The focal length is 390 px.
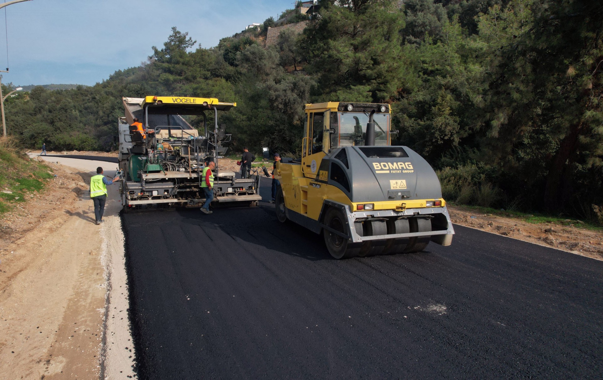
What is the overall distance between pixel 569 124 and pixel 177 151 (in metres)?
10.3

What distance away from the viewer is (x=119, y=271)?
20.5 ft

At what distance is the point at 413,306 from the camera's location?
4832 millimetres

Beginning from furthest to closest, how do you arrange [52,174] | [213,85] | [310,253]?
[213,85] → [52,174] → [310,253]

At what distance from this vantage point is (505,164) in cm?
1171

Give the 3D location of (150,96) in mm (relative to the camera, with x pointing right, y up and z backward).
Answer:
(-3905, 2401, -10047)

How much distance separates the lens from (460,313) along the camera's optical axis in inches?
182

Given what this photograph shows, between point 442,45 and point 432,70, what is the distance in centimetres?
243

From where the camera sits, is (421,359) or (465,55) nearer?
(421,359)

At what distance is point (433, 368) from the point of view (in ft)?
11.8

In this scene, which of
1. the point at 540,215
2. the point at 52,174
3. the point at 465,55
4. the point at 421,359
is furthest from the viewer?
the point at 465,55

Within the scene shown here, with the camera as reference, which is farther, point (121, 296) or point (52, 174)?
point (52, 174)

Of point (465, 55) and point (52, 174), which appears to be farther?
point (465, 55)

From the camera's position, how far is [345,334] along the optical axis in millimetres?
4180

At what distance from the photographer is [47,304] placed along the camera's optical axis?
16.6 ft

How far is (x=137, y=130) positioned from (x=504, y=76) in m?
10.1

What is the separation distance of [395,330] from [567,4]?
31.2ft

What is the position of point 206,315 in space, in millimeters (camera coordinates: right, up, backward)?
(-1121, -1487, -4605)

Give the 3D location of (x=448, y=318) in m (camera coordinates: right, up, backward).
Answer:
(1.71, -1.49, -4.51)

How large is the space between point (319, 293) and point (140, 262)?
128 inches

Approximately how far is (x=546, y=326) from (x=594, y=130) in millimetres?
6614

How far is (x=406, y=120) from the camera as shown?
67.7 feet

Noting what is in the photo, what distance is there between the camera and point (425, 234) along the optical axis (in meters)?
6.24
